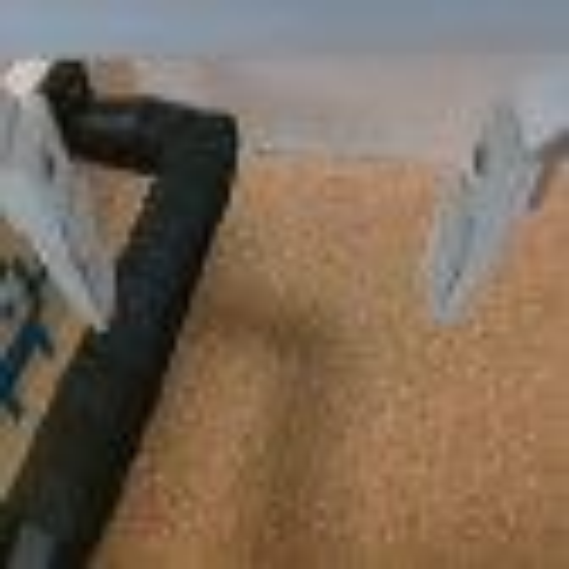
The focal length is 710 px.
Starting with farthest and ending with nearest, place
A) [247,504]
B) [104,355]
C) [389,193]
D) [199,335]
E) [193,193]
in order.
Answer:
[389,193]
[199,335]
[247,504]
[193,193]
[104,355]

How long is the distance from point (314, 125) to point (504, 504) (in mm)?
286

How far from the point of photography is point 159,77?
509 millimetres

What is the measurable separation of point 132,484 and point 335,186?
0.811ft

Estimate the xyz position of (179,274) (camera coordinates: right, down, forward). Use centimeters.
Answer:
(-3.9, -0.4, 24.9)

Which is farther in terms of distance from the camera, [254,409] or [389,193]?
[389,193]

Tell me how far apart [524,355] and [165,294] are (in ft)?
0.802

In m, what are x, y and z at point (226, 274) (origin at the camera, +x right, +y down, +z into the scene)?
(-0.042, -0.007, 0.462)

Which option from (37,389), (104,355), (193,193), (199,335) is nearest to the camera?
(104,355)

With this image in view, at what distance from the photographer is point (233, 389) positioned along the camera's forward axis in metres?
0.407

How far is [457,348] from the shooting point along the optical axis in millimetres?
414

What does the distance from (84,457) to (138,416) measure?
21 millimetres

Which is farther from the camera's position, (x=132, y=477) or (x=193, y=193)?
(x=132, y=477)

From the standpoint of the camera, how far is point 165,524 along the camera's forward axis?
36.0 centimetres

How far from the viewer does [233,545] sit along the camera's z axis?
351 mm

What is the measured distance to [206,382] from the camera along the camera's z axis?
16.17 inches

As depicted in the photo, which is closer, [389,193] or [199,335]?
[199,335]

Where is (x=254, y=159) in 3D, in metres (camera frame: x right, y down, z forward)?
(-0.028, -0.094, 0.528)

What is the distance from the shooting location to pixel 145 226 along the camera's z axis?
10.14 inches

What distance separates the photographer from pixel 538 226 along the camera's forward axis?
465 millimetres

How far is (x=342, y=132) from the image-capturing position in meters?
0.510

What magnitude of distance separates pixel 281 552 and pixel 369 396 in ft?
0.320

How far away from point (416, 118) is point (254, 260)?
0.491ft
